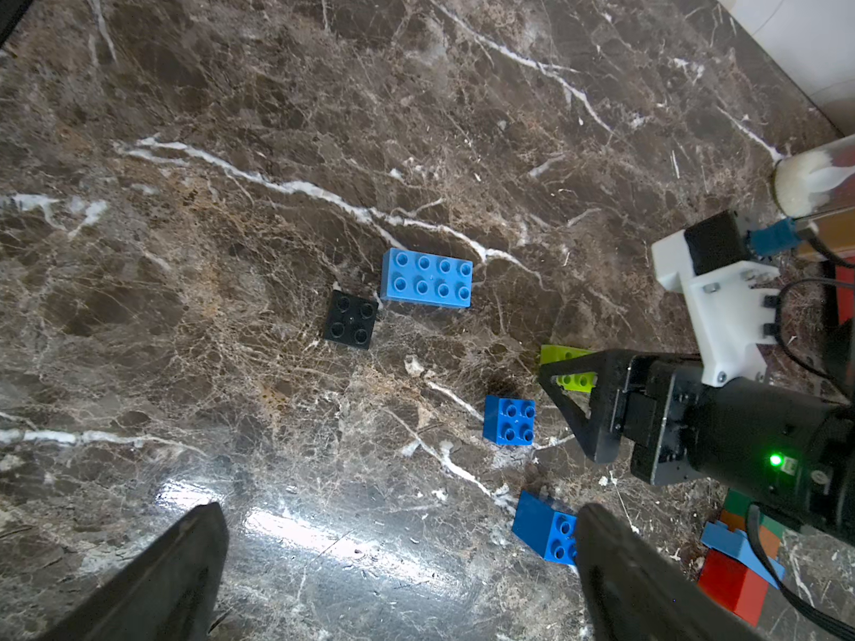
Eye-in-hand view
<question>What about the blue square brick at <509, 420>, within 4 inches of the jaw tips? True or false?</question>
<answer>false</answer>
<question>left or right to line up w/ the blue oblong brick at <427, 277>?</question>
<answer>right</answer>
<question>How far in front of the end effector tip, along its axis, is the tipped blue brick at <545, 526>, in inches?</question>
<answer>4.1 inches</answer>
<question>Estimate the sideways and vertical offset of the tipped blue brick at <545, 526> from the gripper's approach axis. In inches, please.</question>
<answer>right: 4.2 inches / down: 6.0 inches</answer>
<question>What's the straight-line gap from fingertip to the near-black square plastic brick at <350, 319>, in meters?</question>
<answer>0.151 meters</answer>
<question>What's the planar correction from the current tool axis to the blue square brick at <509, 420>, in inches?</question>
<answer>right: 3.3 inches / down: 3.7 inches</answer>
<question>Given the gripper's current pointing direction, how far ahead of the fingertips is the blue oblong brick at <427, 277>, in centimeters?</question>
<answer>17.6 centimeters</answer>
